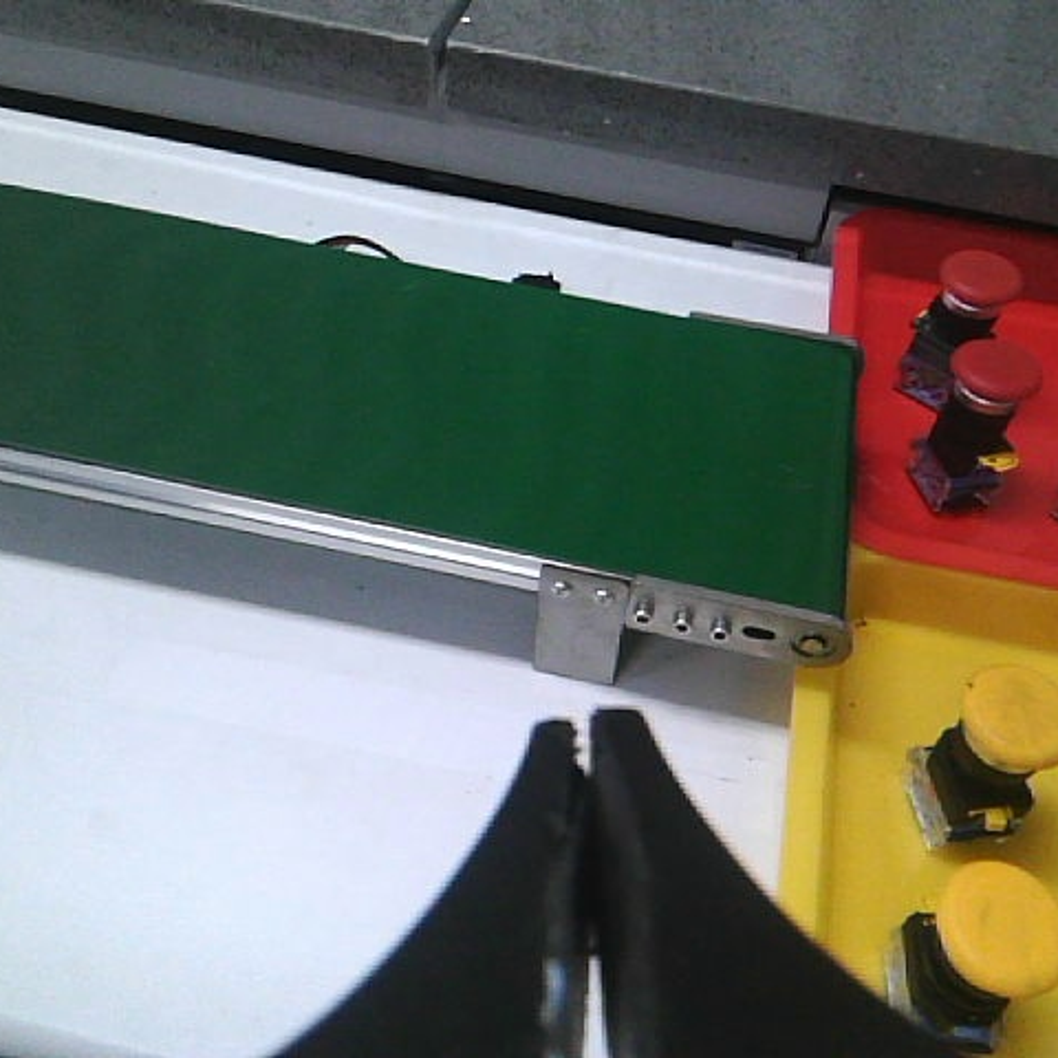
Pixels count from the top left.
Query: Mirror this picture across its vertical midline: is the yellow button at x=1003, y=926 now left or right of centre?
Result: left
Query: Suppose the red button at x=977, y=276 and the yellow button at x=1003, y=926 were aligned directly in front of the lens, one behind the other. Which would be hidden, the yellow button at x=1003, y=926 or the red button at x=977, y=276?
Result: the red button
